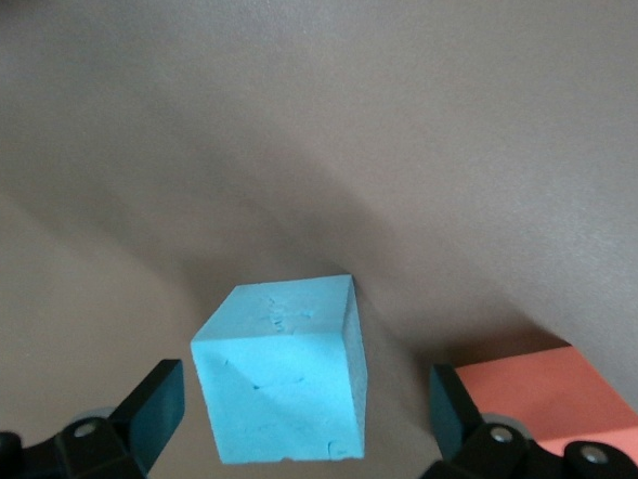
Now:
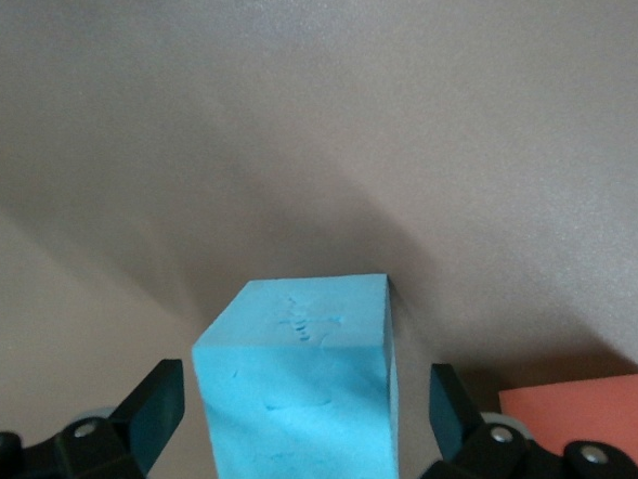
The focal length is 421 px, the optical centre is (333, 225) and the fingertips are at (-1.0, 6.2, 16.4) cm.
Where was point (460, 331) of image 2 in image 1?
[416, 319]
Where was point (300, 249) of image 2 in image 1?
[278, 257]
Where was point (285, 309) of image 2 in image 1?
[266, 307]
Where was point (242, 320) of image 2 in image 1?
[230, 318]
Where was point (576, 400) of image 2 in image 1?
[511, 372]
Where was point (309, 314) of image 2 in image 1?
[285, 311]
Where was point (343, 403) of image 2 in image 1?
[313, 380]
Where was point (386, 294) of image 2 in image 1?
[349, 291]
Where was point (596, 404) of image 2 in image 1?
[526, 374]
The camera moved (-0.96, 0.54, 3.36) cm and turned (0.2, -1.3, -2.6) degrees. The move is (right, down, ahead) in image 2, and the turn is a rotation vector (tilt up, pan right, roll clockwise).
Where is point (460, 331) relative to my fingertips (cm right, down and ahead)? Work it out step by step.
Match in image 1: (416, 319)
Lens distortion: small
With the camera's turn undone = (416, 319) rotated by (-0.2, 1.3, 2.6) degrees = (422, 325)
Shift in x = 422 - 460 = -38 px
Pixels from centre = 422 - 333 = 89 px
Depth = (focal length * move right - pixels from centre * move ahead) / shift = (421 * (-0.96) - 89 * 3.36) / (-38) = (-404.16 - 299.04) / (-38) = -703.2 / (-38) = 18.5 cm
Right of the camera = (x - centre x) * depth / focal length = (460 - 333) * 18.5 / 421 = 5.6 cm
Down from the camera = (y - centre y) * depth / focal length = (331 - 225) * 18.5 / 421 = 4.7 cm
Offset = (right, down, depth) - fingertips = (5.6, 4.7, 18.5) - (-1.0, 6.2, 16.4) = (6.6, -1.5, 2.1) cm
Between the fingers? no
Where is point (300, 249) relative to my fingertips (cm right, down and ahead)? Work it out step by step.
Match in image 1: (278, 257)
Lens distortion: small
With the camera's turn undone = (278, 257) rotated by (-0.2, 1.3, 2.6) degrees = (286, 256)
Shift in x = 286 - 300 = -14 px
Pixels from centre = 286 - 333 = -47 px
Depth = (focal length * move right - pixels from centre * move ahead) / shift = (421 * (-0.96) - (-47) * 3.36) / (-14) = (-404.16 - (-157.92)) / (-14) = -246.24 / (-14) = 17.6 cm
Right of the camera = (x - centre x) * depth / focal length = (300 - 333) * 17.6 / 421 = -1.4 cm
Down from the camera = (y - centre y) * depth / focal length = (249 - 225) * 17.6 / 421 = 1.0 cm
Offset = (right, down, depth) - fingertips = (-1.4, 1.0, 17.6) - (-1.0, 6.2, 16.4) = (-0.4, -5.2, 1.2) cm
Between the fingers? no
